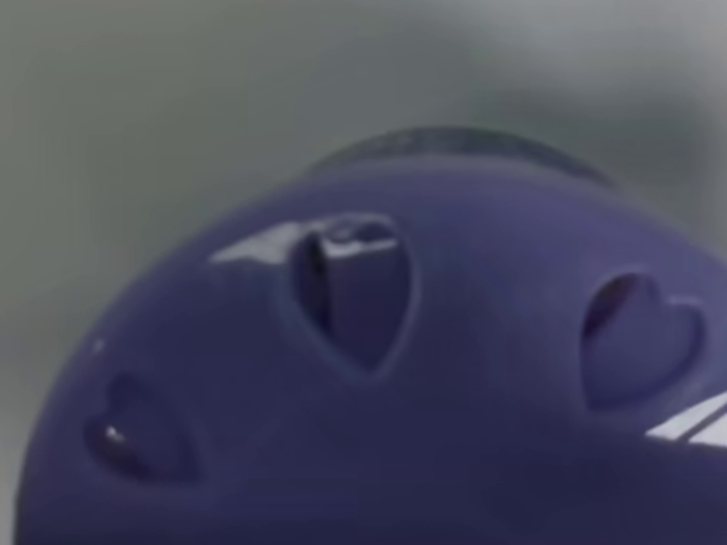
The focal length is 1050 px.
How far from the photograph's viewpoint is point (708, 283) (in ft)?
0.259

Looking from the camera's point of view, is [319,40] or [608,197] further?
[319,40]

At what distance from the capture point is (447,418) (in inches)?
3.26

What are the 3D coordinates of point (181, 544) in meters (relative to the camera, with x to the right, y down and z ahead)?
(-0.015, 0.022, 0.088)

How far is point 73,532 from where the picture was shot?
0.089 metres

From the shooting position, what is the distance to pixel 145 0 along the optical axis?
0.133 metres

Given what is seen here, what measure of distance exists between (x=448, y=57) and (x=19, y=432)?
80mm

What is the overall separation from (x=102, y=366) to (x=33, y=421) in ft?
0.233

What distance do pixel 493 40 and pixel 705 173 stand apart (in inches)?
1.24

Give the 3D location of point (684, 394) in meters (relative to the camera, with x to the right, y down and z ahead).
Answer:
(0.024, 0.009, 0.081)

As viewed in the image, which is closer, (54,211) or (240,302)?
(240,302)

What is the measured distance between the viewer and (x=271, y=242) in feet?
0.267

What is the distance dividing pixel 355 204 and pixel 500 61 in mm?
58

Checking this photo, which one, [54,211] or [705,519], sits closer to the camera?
[705,519]

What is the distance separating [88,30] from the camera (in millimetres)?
134

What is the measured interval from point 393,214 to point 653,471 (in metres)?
0.028

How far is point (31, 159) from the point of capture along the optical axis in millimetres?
140

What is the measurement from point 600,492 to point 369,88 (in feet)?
0.219

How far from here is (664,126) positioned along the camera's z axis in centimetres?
13.1

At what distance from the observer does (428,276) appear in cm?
8.0

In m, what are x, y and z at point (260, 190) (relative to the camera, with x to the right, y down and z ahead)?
(-0.014, -0.011, 0.138)
